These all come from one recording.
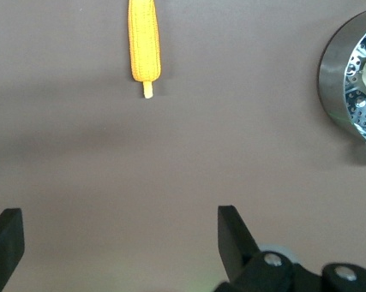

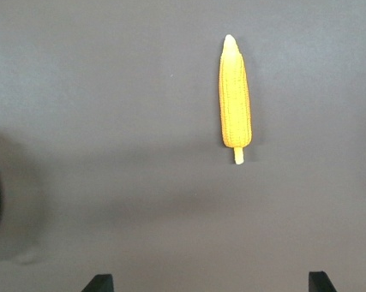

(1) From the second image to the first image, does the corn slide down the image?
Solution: no
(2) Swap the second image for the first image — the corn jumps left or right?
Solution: left
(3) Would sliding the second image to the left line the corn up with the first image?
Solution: yes
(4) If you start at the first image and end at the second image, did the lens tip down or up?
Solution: up
